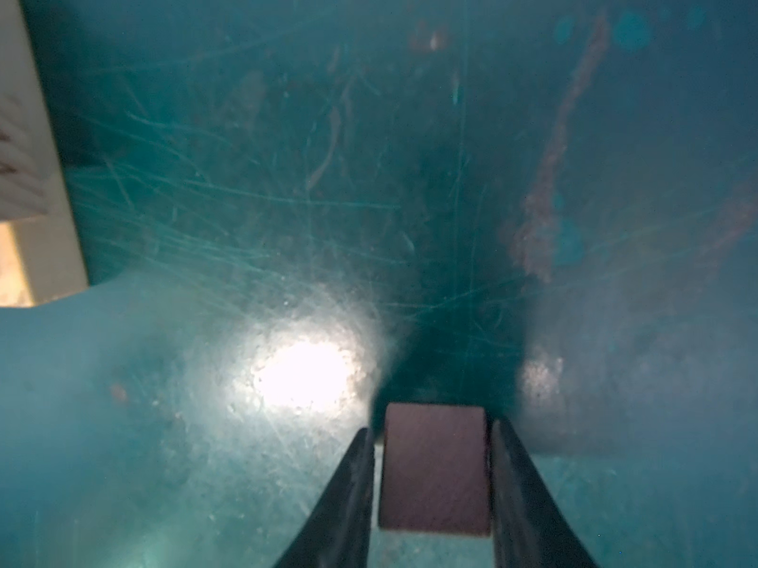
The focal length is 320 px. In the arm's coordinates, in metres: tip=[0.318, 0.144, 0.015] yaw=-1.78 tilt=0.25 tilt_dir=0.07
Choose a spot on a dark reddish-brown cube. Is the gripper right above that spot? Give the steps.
Dark reddish-brown cube: at (435, 472)
Spot straight below the gripper: (412, 442)
Offset right in the picture ≈ 0.007 m
Offset up in the picture ≈ -0.001 m
Picture right, in the arm's axes = (cos(yaw), sin(yaw)) = (cos(-1.78), sin(-1.78)) = (-0.208, -0.978)
Picture up, in the arm's axes = (-sin(yaw), cos(yaw)) = (0.978, -0.208)
Move = offset right * picture right + offset up * picture up = 0.007 * (-0.208, -0.978) + (-0.001) * (0.978, -0.208) = (-0.002, -0.007) m
Goal = tip + move = (0.318, 0.144) + (-0.002, -0.007) = (0.316, 0.137) m
Distance to move = sqrt((-0.002)^2 + (-0.007)^2) = 0.007 m
Lined up (within 0.02 m)? 0.007 < 0.02, so yes
